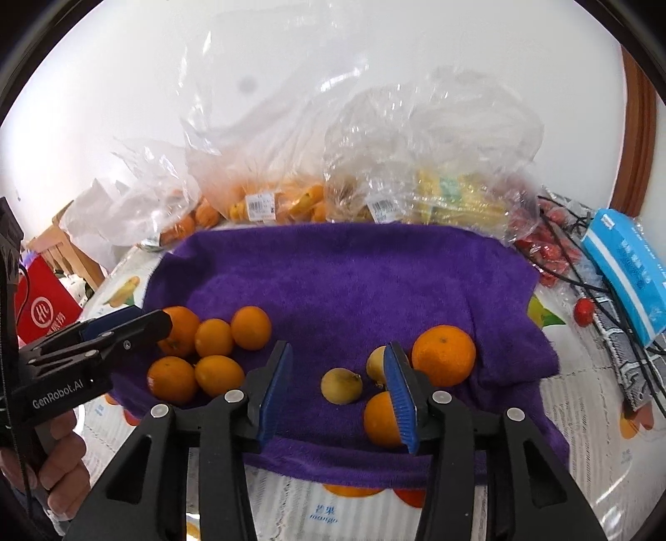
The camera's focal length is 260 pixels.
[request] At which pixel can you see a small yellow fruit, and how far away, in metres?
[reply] (341, 386), 0.148 m
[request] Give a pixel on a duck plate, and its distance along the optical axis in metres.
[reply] No duck plate in view, so I can't say.
